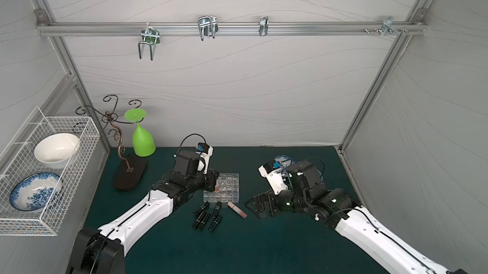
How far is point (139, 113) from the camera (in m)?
0.883
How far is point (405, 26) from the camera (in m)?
0.815
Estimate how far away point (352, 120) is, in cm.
116.0
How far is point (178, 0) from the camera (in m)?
0.784
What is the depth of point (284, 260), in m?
0.878
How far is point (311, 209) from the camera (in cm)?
55.1
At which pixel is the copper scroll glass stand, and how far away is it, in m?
(129, 175), 1.114 m
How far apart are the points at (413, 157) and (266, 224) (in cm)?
55.4
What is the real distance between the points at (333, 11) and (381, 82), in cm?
36.1
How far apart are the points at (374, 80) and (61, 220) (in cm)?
119.8
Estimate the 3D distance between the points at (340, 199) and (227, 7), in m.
0.694
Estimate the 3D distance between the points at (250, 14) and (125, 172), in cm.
79.8
